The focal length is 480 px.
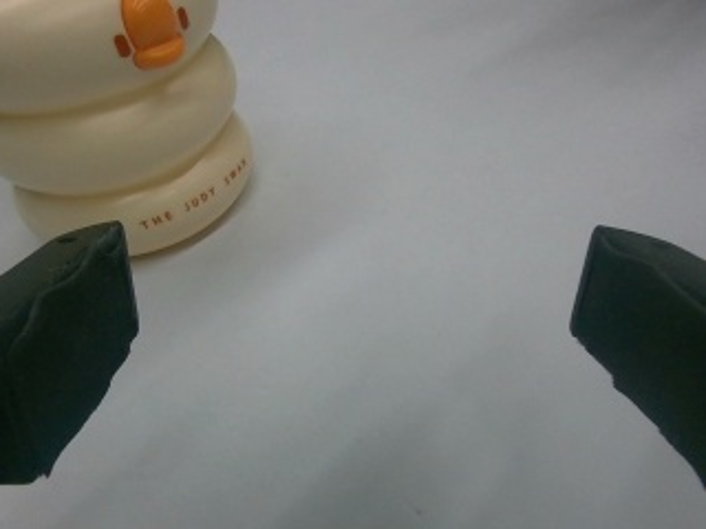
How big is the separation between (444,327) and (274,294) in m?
0.06

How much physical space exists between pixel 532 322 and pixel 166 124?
14.1 cm

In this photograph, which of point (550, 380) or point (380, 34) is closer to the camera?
point (550, 380)

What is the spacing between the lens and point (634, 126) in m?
0.25

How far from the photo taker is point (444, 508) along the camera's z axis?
4.80 inches

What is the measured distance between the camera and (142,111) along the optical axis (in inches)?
6.04

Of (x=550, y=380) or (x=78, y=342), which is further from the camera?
(x=550, y=380)

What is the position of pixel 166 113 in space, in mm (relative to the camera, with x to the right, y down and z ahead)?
(-64, -52, 159)

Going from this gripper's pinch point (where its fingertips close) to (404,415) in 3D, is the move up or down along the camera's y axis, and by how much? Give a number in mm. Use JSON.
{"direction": "down", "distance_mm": 37}

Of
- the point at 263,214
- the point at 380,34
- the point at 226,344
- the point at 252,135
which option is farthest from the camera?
the point at 380,34

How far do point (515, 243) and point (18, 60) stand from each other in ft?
0.58

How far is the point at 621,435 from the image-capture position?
0.442 feet

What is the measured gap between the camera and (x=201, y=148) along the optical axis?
0.18 meters

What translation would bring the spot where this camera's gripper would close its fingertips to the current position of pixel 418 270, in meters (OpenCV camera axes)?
(0.022, -0.004, 0.069)

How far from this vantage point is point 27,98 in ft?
0.45

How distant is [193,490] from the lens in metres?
0.13

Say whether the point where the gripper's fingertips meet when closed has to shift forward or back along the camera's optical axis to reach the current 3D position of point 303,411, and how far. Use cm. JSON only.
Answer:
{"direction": "forward", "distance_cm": 2.9}

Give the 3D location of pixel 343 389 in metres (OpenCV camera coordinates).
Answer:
(-0.003, 0.038, 0.147)

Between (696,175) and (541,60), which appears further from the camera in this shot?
(541,60)

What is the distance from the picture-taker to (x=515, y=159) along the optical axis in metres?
0.23

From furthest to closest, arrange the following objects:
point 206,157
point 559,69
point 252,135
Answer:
point 559,69
point 252,135
point 206,157

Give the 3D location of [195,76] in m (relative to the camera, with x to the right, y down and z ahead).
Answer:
(-0.056, -0.067, 0.165)

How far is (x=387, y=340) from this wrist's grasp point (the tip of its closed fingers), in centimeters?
5.1

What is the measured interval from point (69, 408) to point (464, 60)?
12.26 inches

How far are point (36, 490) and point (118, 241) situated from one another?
0.09m

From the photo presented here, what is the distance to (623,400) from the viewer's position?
0.14 metres

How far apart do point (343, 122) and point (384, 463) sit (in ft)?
0.62
